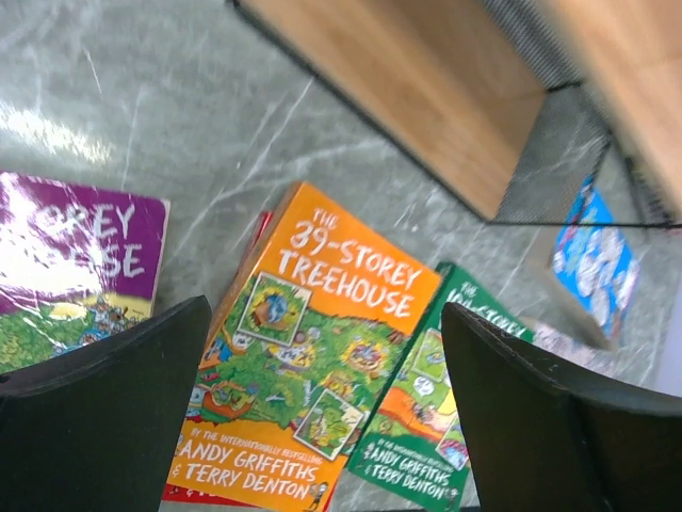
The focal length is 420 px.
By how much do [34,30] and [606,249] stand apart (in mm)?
575

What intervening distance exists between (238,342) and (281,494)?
109mm

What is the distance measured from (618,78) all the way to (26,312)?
32.1cm

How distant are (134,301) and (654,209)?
64.0 centimetres

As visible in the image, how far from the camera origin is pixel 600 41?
19.9cm

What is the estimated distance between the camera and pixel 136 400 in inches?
3.84

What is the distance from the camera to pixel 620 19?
0.678ft

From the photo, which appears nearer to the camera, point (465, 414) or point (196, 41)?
point (465, 414)

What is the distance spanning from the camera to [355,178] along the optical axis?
332 millimetres

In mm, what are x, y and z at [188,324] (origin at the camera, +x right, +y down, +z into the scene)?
(-47, 21, 130)

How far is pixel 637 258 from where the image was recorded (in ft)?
1.97

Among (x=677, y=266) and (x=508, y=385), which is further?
(x=677, y=266)

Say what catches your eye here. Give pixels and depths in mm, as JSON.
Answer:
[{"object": "orange book", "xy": [314, 363], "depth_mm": 281}]

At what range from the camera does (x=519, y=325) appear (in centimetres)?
41.6

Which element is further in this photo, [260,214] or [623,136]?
[260,214]

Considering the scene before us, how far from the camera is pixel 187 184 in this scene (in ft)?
0.87

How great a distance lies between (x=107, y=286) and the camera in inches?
8.50

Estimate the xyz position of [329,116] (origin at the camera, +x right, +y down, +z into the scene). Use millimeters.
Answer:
(-7, -107, 315)
